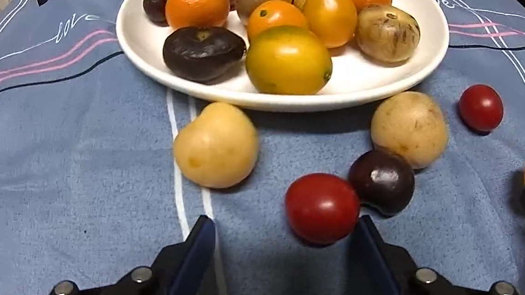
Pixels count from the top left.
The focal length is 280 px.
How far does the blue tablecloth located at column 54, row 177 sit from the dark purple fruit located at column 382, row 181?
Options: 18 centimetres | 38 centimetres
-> 18 centimetres
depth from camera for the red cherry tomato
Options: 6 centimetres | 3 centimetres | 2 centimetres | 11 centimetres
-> 11 centimetres
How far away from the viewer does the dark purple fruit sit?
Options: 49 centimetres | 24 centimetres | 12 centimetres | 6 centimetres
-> 12 centimetres
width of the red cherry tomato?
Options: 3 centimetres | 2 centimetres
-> 3 centimetres
